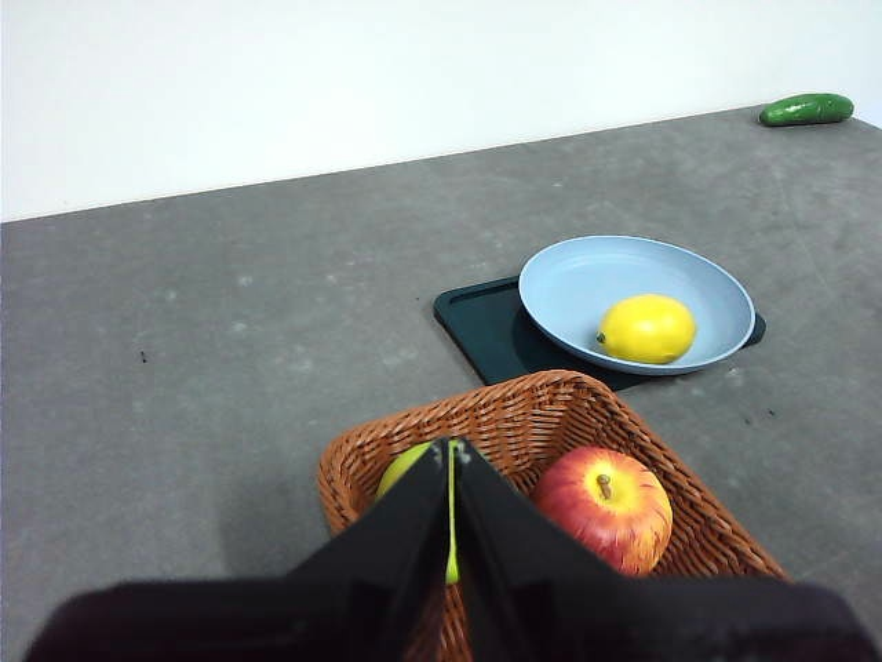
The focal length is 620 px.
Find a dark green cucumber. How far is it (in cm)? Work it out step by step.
Position in the image: (806, 109)
Opposite edges: (759, 112), (853, 106)
Size in the image = √((853 - 759)² + (112 - 106)²) = 94 px
Real size ≈ 15.3 cm
Distance = focal length · real size / size in the image = 620 · 15.3 / 94 = 100.9 cm
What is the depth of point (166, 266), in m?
0.61
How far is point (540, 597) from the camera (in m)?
0.06
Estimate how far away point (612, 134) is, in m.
0.92
